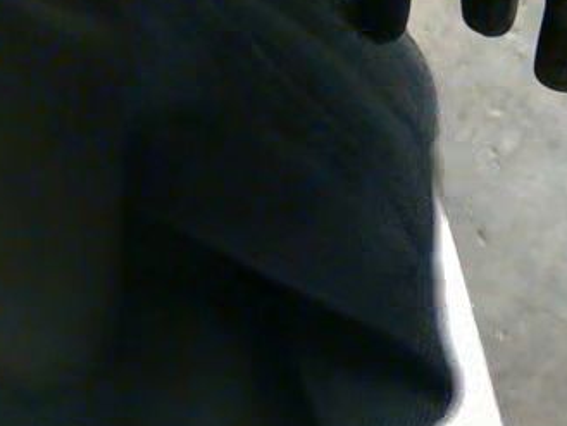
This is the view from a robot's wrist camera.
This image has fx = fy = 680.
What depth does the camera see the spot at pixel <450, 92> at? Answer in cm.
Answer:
54.0 centimetres
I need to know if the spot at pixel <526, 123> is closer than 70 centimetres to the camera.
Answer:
yes
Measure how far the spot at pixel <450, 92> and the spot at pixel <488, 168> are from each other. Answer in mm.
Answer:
76 millimetres
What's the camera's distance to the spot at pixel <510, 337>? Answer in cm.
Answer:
65.3 centimetres
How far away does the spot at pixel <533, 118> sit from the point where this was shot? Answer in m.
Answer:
0.544 metres
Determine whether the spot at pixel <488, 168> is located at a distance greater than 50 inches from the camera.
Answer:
no
